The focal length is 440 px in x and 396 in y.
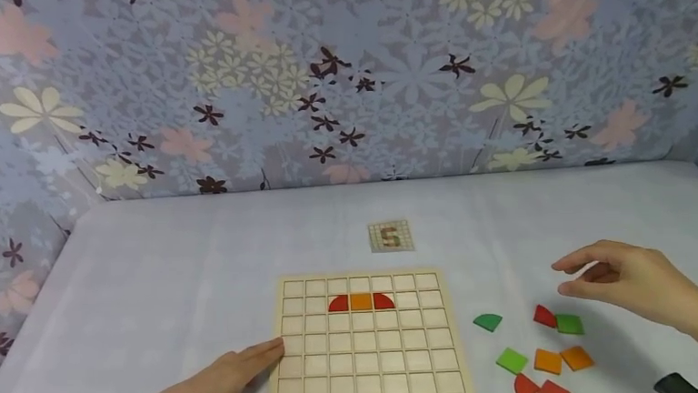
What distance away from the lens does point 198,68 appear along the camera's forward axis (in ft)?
1.79

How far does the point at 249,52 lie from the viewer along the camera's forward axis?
53.1 cm

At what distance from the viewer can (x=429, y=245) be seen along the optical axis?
63.1cm

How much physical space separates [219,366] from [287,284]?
17.2cm

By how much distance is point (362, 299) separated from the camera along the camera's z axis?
22.08 inches

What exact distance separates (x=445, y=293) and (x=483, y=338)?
0.08 m

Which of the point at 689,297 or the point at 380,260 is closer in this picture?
the point at 689,297

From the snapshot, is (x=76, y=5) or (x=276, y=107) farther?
(x=276, y=107)

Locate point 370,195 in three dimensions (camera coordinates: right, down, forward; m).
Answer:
(0.034, 0.000, 0.729)

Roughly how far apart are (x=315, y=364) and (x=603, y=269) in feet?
1.09

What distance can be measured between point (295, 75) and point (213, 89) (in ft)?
0.36

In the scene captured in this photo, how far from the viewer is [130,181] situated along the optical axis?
0.72 metres

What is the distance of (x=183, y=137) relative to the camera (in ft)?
2.10

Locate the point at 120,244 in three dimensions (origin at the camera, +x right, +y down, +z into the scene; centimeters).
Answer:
(-37.0, 8.6, 68.1)

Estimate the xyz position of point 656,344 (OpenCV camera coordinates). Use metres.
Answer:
(0.339, 0.182, 0.499)

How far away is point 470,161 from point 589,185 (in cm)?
17.7

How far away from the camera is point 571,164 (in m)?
0.75

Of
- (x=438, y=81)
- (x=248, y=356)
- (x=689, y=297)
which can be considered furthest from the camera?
(x=438, y=81)

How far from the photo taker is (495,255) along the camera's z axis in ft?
1.99

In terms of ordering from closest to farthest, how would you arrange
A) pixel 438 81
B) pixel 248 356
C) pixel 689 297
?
pixel 689 297, pixel 248 356, pixel 438 81

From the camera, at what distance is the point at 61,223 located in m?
0.68

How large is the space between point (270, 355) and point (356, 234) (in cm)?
24.8
